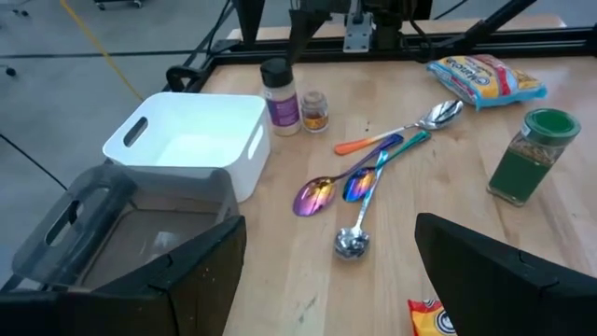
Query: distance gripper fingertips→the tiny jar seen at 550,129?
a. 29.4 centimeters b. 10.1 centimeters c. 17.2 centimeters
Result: a.
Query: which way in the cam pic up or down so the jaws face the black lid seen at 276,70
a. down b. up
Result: b.
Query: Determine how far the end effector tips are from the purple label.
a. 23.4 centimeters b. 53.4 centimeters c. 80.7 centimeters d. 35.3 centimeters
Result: d.
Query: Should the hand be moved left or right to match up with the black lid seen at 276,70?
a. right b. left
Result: b.
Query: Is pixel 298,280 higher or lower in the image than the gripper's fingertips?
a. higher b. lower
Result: b.
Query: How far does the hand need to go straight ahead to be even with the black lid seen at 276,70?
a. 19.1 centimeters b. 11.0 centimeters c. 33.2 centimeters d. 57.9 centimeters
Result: c.
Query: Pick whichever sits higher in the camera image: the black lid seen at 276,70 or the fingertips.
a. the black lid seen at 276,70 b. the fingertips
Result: a.
